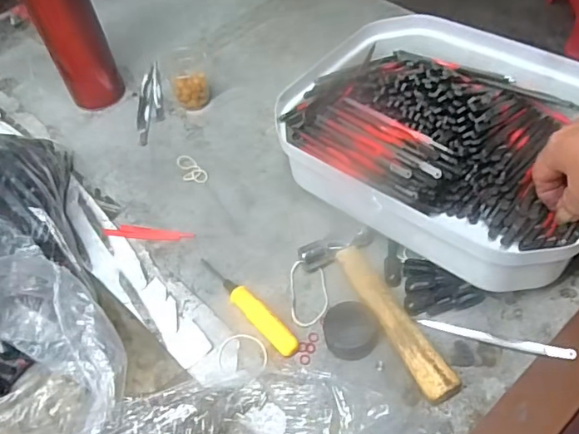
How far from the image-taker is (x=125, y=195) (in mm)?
516

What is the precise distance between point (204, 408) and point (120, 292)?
136mm

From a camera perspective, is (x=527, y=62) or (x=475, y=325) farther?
(x=527, y=62)

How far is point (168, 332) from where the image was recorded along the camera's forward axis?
412 millimetres

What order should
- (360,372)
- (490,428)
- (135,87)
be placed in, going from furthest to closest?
(135,87) > (360,372) > (490,428)

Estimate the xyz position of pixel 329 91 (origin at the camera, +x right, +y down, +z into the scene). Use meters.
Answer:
(0.036, -0.113, 0.487)

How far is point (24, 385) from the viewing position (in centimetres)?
39.9

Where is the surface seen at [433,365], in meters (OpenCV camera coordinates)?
(0.097, 0.100, 0.351)

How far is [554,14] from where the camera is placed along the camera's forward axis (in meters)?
1.751

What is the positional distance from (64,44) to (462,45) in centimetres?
38.9

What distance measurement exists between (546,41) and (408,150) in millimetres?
1499

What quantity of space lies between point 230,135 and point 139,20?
0.839ft

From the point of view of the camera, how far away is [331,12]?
26.93 inches

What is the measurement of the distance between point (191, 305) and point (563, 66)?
1.230 ft

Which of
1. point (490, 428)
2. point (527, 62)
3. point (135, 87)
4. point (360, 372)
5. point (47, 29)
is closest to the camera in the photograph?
point (490, 428)

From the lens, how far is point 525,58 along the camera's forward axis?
47.6 centimetres

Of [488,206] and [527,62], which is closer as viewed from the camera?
[488,206]

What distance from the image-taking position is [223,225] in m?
0.480

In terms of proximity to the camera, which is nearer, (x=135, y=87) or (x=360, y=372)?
(x=360, y=372)

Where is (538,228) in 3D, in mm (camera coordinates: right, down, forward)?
(199, 9, 420)

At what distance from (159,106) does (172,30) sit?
14.5cm

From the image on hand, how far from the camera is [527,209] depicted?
1.407ft

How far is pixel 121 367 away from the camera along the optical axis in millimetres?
374
